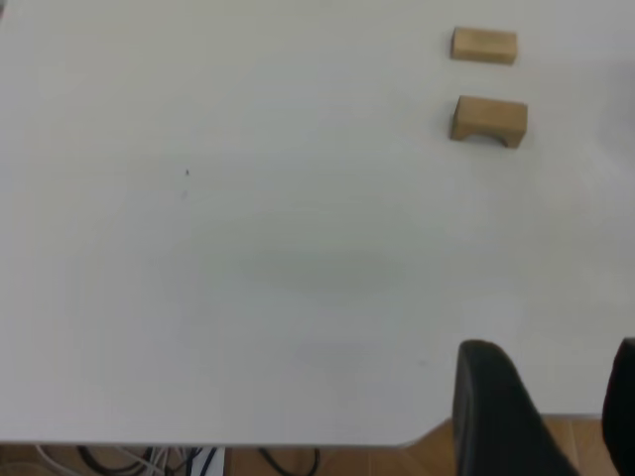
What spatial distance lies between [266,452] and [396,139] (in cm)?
103.2

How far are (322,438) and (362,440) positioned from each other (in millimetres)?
29

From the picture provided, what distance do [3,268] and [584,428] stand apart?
4.277 ft

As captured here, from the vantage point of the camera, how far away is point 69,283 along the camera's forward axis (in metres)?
0.509

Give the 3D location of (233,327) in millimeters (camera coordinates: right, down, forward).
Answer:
(-73, 67, 490)

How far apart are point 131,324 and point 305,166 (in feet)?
0.678

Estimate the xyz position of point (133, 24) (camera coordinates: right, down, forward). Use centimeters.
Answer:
(-20.0, -23.3, 64.5)

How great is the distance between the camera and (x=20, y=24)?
646 millimetres

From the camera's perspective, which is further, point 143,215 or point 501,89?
point 501,89

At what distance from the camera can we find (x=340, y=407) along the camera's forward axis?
1.511 feet

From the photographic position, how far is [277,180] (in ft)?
1.819

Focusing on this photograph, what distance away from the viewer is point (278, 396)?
464 mm

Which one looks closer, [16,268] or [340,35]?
[16,268]

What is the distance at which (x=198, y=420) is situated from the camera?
17.97 inches

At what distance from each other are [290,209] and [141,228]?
131 mm

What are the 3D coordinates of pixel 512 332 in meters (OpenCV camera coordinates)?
(0.150, 0.070, 0.487)

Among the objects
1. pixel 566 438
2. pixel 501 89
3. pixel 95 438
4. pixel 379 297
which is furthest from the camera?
pixel 566 438

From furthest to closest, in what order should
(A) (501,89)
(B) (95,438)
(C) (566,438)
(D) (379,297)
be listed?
(C) (566,438), (A) (501,89), (D) (379,297), (B) (95,438)

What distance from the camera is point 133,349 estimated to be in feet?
1.582

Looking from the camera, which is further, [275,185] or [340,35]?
[340,35]

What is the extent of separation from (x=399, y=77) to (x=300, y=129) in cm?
11.7

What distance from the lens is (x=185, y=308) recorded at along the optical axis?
0.498 m

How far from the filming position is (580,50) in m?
0.625
